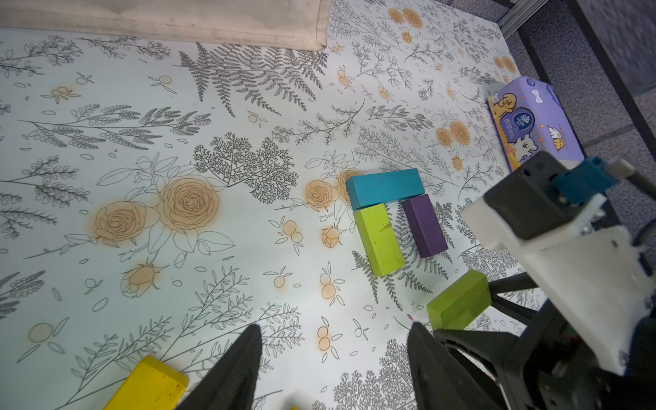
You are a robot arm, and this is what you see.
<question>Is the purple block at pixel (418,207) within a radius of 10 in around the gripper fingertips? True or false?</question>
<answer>True.</answer>
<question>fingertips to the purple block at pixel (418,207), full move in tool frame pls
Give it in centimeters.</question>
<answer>9.3 cm to the right, then 2.6 cm down, then 15.6 cm forward.</answer>
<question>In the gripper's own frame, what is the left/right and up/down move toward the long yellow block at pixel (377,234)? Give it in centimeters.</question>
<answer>4.3 cm to the right, then 3.3 cm down.</answer>
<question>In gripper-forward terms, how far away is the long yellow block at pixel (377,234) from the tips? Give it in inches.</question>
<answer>4.7 in.</answer>
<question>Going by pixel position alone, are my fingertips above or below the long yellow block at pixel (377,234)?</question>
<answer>Below.</answer>
